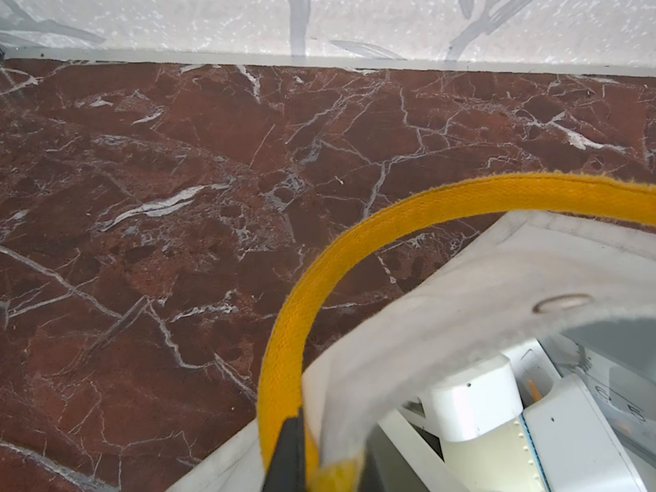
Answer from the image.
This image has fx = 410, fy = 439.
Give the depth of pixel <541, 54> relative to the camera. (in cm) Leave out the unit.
52.8

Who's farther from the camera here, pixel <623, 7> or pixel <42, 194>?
pixel <623, 7>

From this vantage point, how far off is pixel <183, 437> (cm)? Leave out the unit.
32.0

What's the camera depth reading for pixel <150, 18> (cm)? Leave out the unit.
47.3

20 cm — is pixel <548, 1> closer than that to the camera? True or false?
False

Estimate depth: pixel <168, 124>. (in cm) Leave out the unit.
44.0

